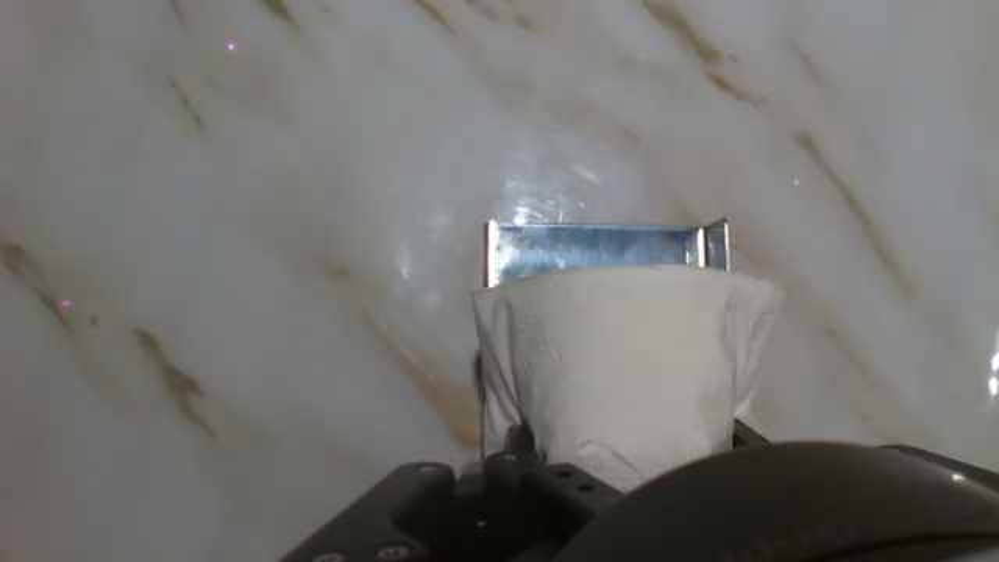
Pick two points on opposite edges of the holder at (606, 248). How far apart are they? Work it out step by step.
Actual span ~ 10.6 cm
Opposite edges: (484, 253), (729, 252)
Span in the image = sqrt((729 - 484)**2 + (253 - 252)**2) = 245 px
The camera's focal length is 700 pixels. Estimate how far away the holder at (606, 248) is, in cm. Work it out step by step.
Distance = focal length * actual span / span in the image = 700 * 10.6 / 245 = 30.3 cm
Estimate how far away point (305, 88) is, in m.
0.314
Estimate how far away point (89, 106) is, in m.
0.312
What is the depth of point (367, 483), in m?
0.294
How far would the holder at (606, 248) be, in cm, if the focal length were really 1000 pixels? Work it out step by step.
Distance = focal length * actual span / span in the image = 1000 * 10.6 / 245 = 43.3 cm
